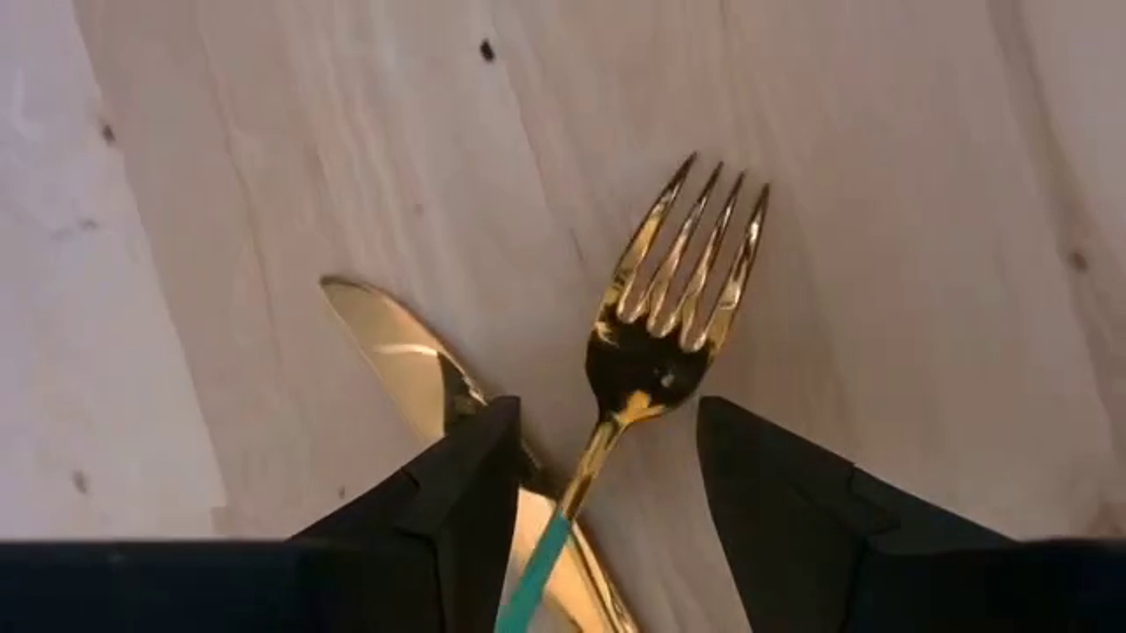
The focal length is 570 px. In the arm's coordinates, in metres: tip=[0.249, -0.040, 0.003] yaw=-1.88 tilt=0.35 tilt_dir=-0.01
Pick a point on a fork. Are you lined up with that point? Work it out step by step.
Fork: pixel (644, 364)
Going straight down, the gripper lands at: (620, 417)
Offset right in the image: about 0.005 m
Offset up in the image: about 0.010 m
Image right, in the arm's axes = (cos(yaw), sin(yaw)) = (cos(-1.88), sin(-1.88)) = (-0.304, -0.953)
Image up, in the arm's axes = (-sin(yaw), cos(yaw)) = (0.953, -0.304)
Move = offset right * image right + offset up * image up = 0.005 * (-0.304, -0.953) + 0.010 * (0.953, -0.304) = (0.008, -0.008) m
Goal = tip + move = (0.249, -0.040) + (0.008, -0.008) = (0.257, -0.048) m
Length of the move = sqrt(0.008^2 + (-0.008)^2) = 0.011 m
Lined up (within 0.02 m)? 0.011 < 0.02, so yes
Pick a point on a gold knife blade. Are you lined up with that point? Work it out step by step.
Gold knife blade: pixel (403, 345)
Going straight down, the gripper lands at: (620, 417)
Offset right in the image: about -0.048 m
Offset up in the image: about 0.014 m
Image right, in the arm's axes = (cos(yaw), sin(yaw)) = (cos(-1.88), sin(-1.88)) = (-0.304, -0.953)
Image up, in the arm's axes = (-sin(yaw), cos(yaw)) = (0.953, -0.304)
Move = offset right * image right + offset up * image up = -0.048 * (-0.304, -0.953) + 0.014 * (0.953, -0.304) = (0.028, 0.041) m
Goal = tip + move = (0.249, -0.040) + (0.028, 0.041) = (0.277, 0.001) m
Length of the move = sqrt(0.028^2 + 0.041^2) = 0.050 m
Lined up (within 0.02 m)? 0.050 >= 0.02, so no
